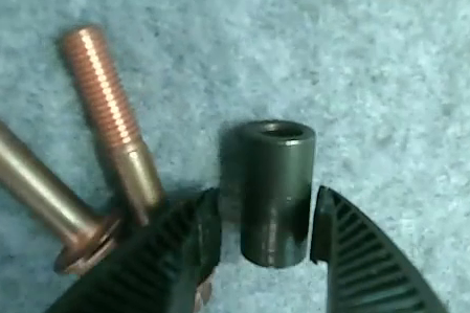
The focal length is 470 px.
<question>How broad is the dull dark grey metal sleeve seen at column 278, row 147 (mm)? Leave out the unit.</question>
<answer>16</answer>
<question>What's the biggest dimension of the dull dark grey metal sleeve seen at column 278, row 147 (mm)? Leave out the unit.</question>
<answer>36</answer>
<question>What distance is the copper bolt seen at column 85, row 232 from the camera at (mm)? Leave out the unit.</question>
<answer>108</answer>
<question>Looking at this photo, what's the depth of the dull dark grey metal sleeve seen at column 278, row 147 (mm)? Leave out the unit.</question>
<answer>108</answer>
